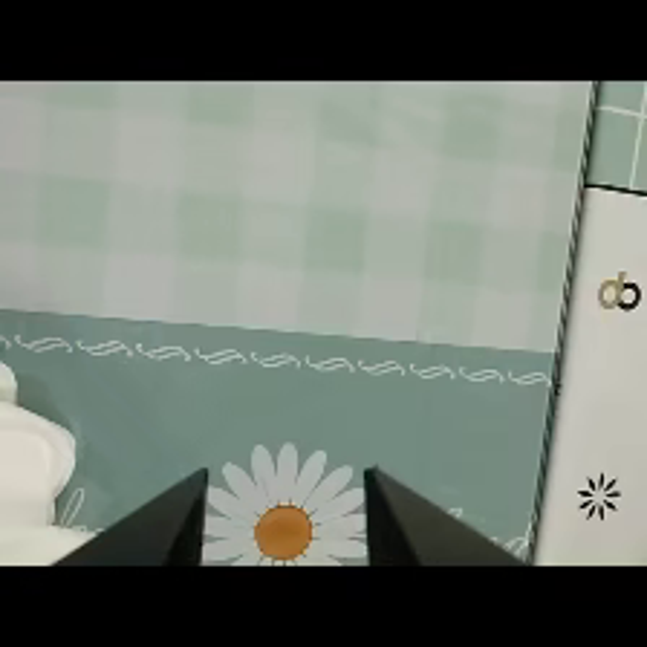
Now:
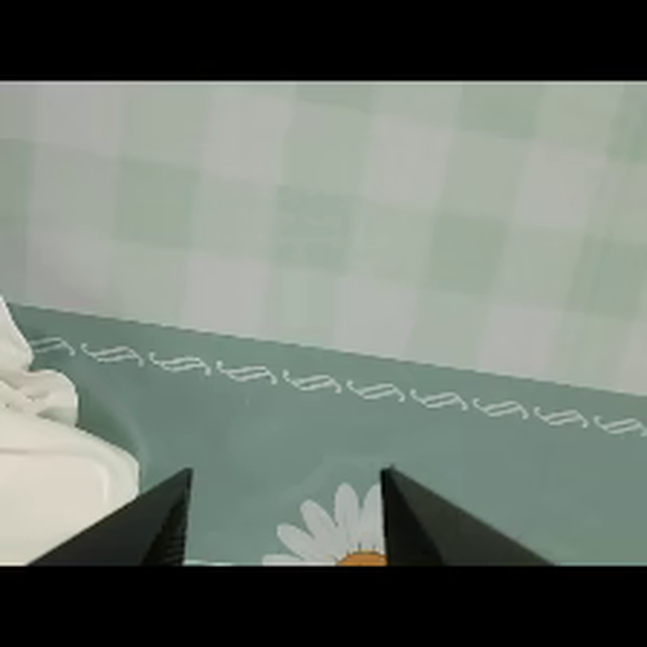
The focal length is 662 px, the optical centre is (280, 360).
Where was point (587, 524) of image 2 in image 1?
[467, 463]
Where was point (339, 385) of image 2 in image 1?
[244, 357]
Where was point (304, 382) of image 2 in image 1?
[213, 357]
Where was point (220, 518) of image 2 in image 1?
[151, 485]
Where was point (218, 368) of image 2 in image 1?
[137, 350]
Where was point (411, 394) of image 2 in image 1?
[306, 361]
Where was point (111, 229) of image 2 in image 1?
[37, 236]
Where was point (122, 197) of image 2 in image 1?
[45, 208]
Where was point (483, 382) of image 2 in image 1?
[365, 346]
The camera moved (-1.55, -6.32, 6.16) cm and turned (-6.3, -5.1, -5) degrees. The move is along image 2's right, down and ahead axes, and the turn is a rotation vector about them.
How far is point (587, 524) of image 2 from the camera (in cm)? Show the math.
Match in image 1: (467, 463)
Lens distortion: small
With the camera's turn undone = (467, 463) rotated by (6.3, 5.1, 5) degrees = (523, 410)
Parallax in y = 410 - 524 = -114 px
Pixels from centre = 410 - 360 = 50 px
Depth = (focal length × move down - pixels from centre × move ahead) / parallax = (662 × (-6.32) - 50 × 6.16) / (-114) = (-4183.84 - 308) / (-114) = -4491.84 / (-114) = 39.4 cm
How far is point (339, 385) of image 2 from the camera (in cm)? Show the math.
Match in image 1: (244, 357)
Lens distortion: small
With the camera's turn undone = (244, 357) rotated by (6.3, 5.1, 5) degrees = (307, 283)
Parallax in y = 283 - 385 = -102 px
Pixels from centre = 283 - 360 = -77 px
Depth = (focal length × move down - pixels from centre × move ahead) / parallax = (662 × (-6.32) - (-77) × 6.16) / (-102) = (-4183.84 - (-474.32)) / (-102) = -3709.52 / (-102) = 36.4 cm
